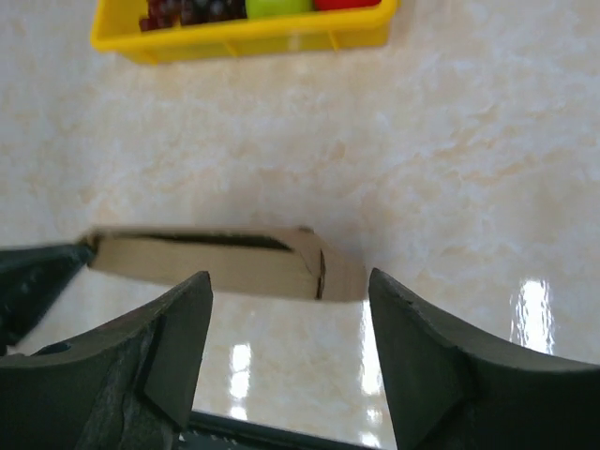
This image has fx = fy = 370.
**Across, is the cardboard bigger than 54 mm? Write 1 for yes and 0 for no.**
0

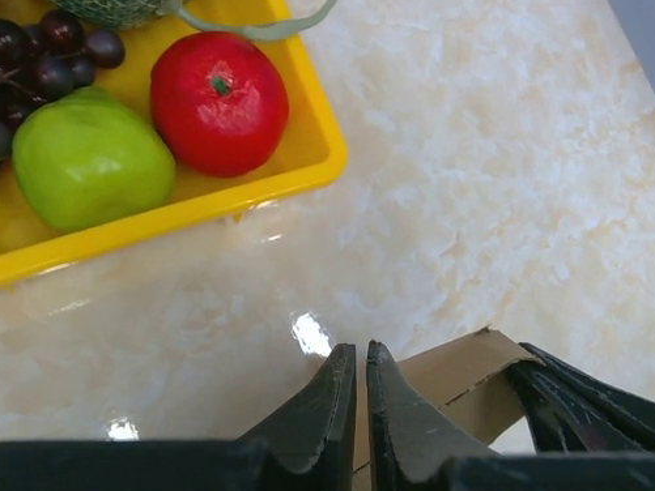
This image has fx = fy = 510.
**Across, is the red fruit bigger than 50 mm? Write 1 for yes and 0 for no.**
1

